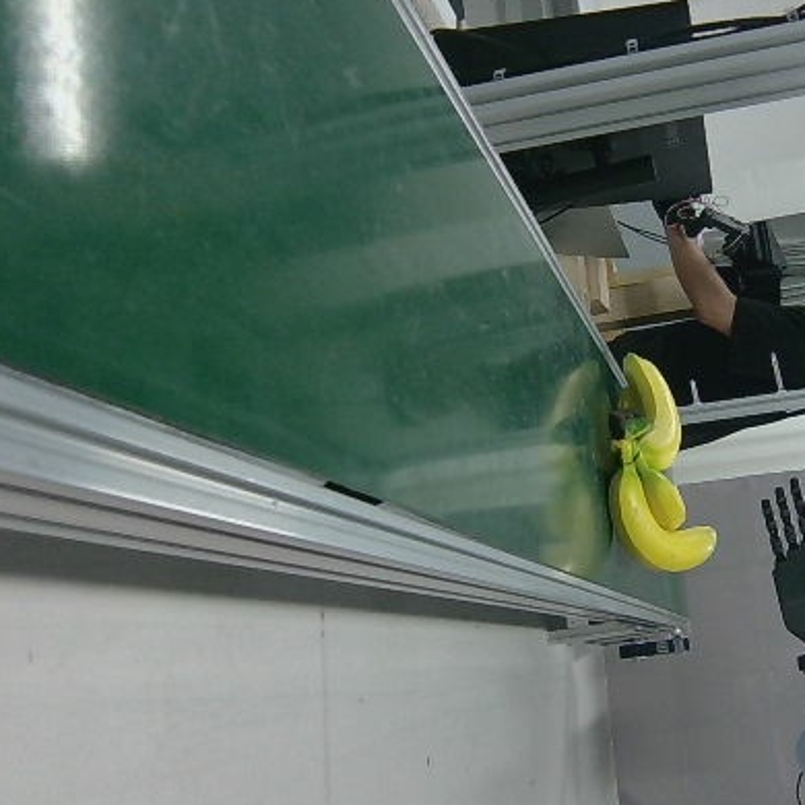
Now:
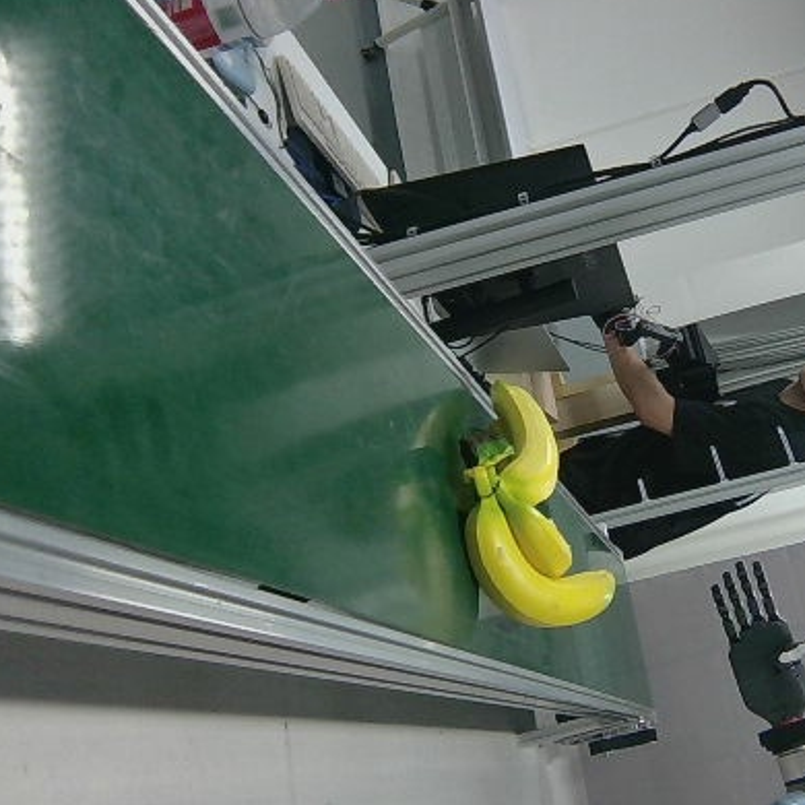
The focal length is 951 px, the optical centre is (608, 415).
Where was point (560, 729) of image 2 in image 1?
[592, 630]
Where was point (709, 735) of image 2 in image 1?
[737, 648]
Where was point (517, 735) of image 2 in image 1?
[548, 633]
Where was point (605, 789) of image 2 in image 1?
[628, 691]
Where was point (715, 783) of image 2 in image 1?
[739, 695]
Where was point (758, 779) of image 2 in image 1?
[785, 698]
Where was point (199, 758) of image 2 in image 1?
[228, 649]
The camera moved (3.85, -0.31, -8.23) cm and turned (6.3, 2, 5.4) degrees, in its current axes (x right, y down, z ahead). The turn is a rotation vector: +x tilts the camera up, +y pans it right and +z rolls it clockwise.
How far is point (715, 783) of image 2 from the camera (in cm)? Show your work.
Match in image 1: (739, 695)
Lens distortion: small
Corrected for the turn = (739, 695) rotated by (-6.3, -2, -5.4) degrees = (741, 798)
Disparity in x = 741 - 715 = 26 px
Pixels from centre = 741 - 608 = 133 px
Depth = (focal length * move right - pixels from centre * move ahead) / disparity = (951 * 3.85 - 133 * (-8.23)) / 26 = (3661.35 - (-1094.59)) / 26 = 4755.94 / 26 = 182.9 cm
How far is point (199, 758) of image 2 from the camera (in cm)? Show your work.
Match in image 1: (228, 649)
Lens distortion: small
Corrected for the turn = (228, 649) rotated by (-6.3, -2, -5.4) degrees = (204, 806)
Disparity in y = 806 - 758 = 48 px
Pixels from centre = 806 - 415 = 391 px
Depth = (focal length * move down - pixels from centre * move ahead) / disparity = (951 * (-0.31) - 391 * (-8.23)) / 48 = (-294.81 - (-3217.93)) / 48 = 2923.12 / 48 = 60.9 cm
